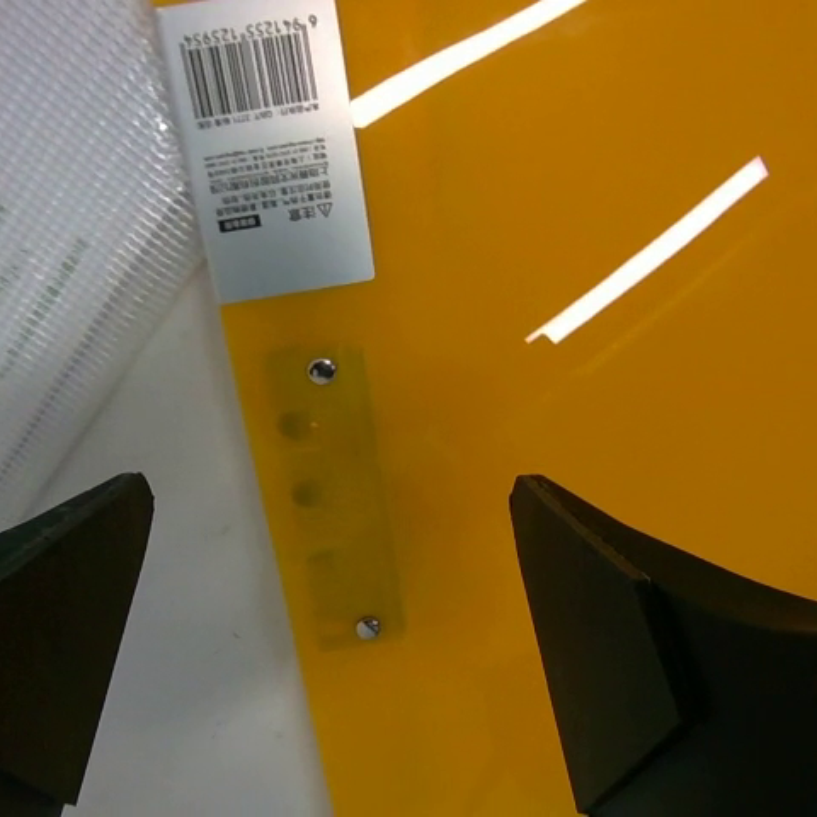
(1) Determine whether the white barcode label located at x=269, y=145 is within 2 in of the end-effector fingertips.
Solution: no
